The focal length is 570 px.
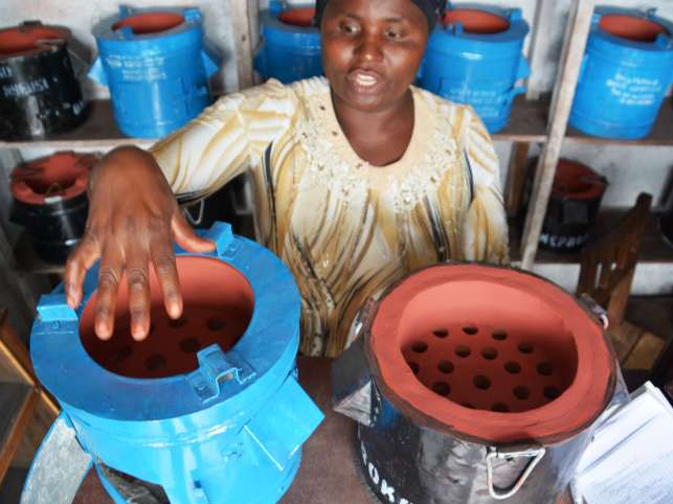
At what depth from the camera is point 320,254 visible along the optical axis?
1348 millimetres

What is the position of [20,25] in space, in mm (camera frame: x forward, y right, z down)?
(2113, -1187, -851)

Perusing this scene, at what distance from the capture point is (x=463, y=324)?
0.86m

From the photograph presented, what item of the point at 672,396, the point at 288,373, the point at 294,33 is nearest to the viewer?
the point at 288,373

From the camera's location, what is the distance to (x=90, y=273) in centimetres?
77

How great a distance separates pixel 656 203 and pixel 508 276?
88.2 inches

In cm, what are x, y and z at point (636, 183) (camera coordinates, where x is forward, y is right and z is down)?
(260, 137, -31)

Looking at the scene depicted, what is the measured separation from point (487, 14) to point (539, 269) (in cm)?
129

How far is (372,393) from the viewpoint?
704mm

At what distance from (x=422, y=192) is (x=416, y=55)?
304mm

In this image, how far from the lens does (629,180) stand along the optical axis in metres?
2.60

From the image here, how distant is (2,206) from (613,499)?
8.63 ft

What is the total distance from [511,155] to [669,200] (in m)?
0.76

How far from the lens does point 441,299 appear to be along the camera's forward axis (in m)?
0.82

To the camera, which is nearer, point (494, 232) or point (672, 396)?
point (672, 396)

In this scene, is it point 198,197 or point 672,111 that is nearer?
point 198,197

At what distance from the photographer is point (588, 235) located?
95.3 inches

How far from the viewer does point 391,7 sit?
3.59 feet

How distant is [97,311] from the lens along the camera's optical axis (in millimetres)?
648

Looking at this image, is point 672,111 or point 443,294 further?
point 672,111

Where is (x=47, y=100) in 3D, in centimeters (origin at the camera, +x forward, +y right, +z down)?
(196, -101, -53)

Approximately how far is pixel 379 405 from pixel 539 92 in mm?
1993

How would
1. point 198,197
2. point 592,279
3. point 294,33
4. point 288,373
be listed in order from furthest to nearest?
point 592,279 → point 294,33 → point 198,197 → point 288,373
